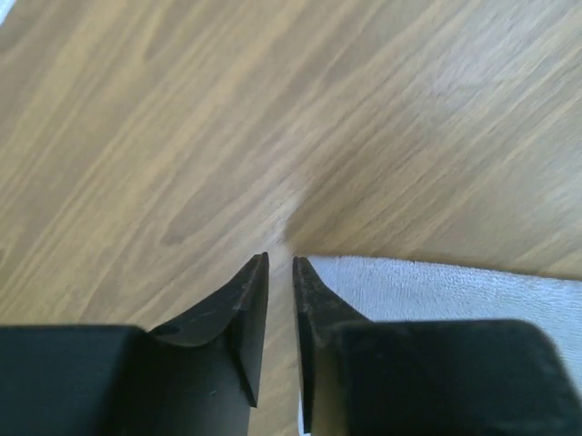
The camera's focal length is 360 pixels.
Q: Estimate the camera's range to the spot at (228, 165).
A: 17.1 cm.
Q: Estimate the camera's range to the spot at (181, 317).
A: 8.4 cm.
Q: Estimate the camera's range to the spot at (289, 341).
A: 18.4 cm.
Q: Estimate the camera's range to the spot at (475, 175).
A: 14.9 cm.
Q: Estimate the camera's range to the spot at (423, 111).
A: 14.8 cm.
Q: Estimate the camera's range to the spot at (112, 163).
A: 18.3 cm.
